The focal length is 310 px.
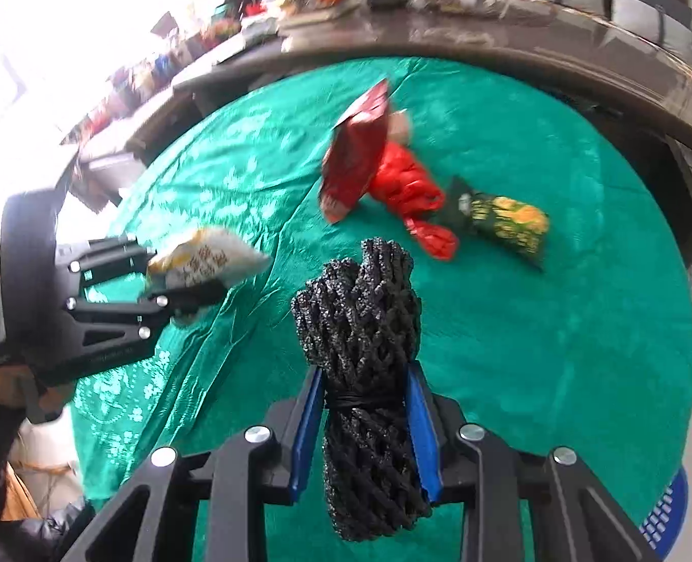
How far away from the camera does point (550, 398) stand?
146 mm

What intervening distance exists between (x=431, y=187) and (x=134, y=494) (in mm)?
221

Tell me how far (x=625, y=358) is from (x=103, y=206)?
5.498 feet

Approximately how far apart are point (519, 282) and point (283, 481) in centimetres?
18.7

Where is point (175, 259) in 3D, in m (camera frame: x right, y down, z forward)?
(-0.114, -0.016, 0.186)

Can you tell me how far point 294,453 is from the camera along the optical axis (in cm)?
6.9

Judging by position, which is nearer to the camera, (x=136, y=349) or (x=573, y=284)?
(x=136, y=349)

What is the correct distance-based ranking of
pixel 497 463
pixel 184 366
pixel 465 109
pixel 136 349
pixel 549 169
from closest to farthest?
pixel 497 463 < pixel 136 349 < pixel 184 366 < pixel 549 169 < pixel 465 109

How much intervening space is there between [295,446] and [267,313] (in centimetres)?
15.0

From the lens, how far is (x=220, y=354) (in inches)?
8.03

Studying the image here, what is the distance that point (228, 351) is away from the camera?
203 millimetres

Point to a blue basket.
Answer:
[668,513]

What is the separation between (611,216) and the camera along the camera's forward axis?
19.3cm

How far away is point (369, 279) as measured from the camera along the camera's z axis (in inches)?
4.61

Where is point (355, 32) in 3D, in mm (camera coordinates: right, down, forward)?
(11, -454, 438)

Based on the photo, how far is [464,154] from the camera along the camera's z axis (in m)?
0.256

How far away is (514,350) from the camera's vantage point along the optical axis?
0.166 metres

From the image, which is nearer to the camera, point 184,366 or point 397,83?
point 184,366

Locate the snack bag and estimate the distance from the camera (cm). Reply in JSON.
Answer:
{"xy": [205, 259], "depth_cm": 19.4}
